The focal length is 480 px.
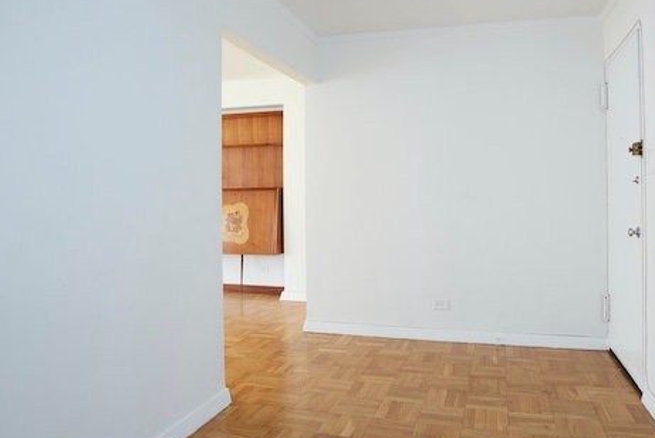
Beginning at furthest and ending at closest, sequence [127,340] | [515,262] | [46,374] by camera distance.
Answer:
[515,262] > [127,340] > [46,374]

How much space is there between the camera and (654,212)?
2275 millimetres

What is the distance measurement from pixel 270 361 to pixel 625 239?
250 centimetres

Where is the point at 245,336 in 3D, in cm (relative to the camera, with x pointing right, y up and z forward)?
(-67, -97, 415)

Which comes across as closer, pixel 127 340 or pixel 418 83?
pixel 127 340

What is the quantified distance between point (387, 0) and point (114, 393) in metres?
2.75

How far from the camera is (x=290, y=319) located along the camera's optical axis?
468 centimetres

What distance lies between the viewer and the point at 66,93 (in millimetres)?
1791

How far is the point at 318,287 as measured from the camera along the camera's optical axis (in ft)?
13.7

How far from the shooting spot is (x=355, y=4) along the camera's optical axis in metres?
3.29

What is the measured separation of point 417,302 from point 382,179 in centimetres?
103

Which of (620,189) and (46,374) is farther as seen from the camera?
(620,189)

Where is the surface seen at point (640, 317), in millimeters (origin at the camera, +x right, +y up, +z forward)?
(1775, -562, 2598)

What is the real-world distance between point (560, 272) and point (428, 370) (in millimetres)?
1282

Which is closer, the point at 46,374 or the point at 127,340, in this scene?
the point at 46,374

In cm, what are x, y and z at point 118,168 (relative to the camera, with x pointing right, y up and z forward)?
(-84, 21, 203)

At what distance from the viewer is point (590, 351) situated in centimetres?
339

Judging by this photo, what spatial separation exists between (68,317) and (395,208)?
2.59 m

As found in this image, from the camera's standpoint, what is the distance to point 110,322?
2011 millimetres

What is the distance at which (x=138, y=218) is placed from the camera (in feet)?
7.05

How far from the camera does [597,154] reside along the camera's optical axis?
3.37m

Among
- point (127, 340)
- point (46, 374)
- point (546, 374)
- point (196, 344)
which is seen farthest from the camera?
point (546, 374)

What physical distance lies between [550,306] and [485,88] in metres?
1.75
